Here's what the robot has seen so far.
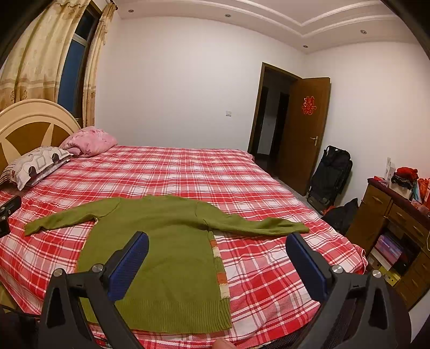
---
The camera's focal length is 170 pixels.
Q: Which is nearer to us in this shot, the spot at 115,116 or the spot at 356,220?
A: The spot at 356,220
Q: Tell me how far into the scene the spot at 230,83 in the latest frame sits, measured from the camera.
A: 2.20 m
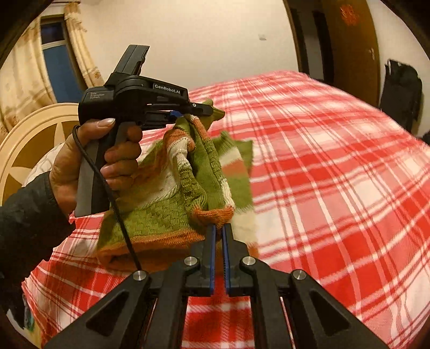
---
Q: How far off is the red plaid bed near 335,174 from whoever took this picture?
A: 0.20 m
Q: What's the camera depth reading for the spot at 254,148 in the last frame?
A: 0.31 m
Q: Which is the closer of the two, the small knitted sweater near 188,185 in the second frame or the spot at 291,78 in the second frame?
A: The small knitted sweater near 188,185 in the second frame
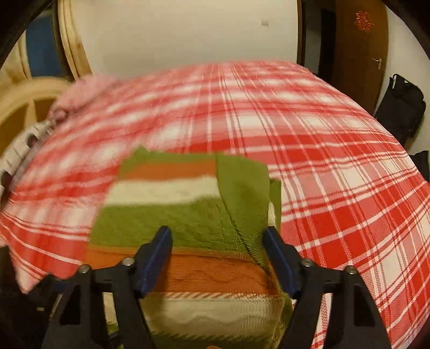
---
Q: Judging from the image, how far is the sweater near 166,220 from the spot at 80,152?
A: 0.40 m
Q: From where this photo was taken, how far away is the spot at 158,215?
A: 0.15 m
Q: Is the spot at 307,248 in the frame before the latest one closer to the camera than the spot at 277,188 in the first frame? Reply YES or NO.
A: YES
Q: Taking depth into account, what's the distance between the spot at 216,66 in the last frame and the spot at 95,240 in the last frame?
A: 1.05 m
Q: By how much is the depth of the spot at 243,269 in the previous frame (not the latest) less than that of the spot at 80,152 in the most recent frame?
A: 0.26 m
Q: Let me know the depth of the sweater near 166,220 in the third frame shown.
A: 0.14 m
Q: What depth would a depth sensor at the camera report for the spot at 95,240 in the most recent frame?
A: 0.13 m
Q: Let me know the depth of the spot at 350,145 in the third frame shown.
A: 0.26 m
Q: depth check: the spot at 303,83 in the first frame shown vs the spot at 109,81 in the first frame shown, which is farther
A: The spot at 303,83 in the first frame shown
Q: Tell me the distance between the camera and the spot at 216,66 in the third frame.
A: 0.82 m
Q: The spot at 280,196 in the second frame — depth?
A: 0.21 m
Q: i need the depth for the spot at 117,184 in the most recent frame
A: 0.18 m
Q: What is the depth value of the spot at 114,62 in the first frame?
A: 1.54 m
